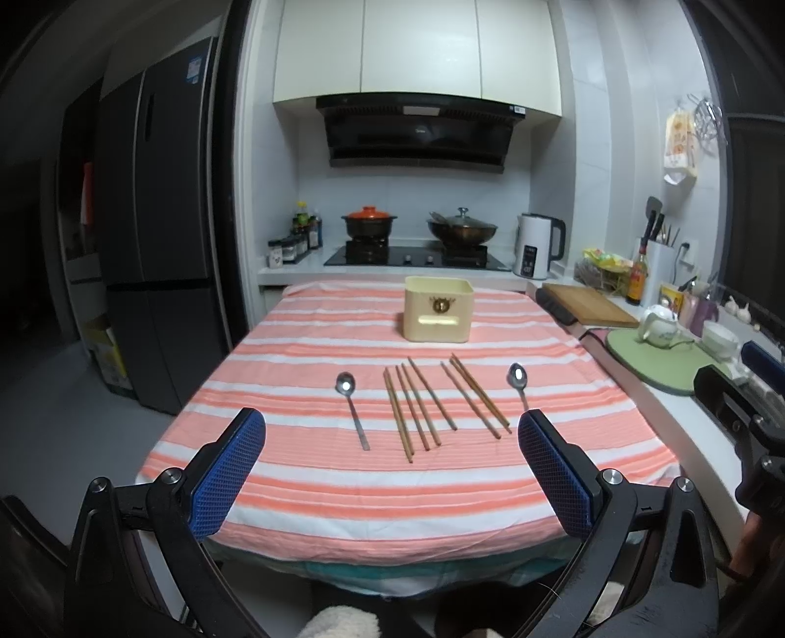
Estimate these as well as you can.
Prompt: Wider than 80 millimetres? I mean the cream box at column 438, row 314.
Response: yes

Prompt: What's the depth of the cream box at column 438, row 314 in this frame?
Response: It's 68.4 centimetres away.

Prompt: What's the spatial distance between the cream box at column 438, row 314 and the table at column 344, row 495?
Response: I get 45.8 centimetres.

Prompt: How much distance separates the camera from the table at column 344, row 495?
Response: About 32.6 centimetres.

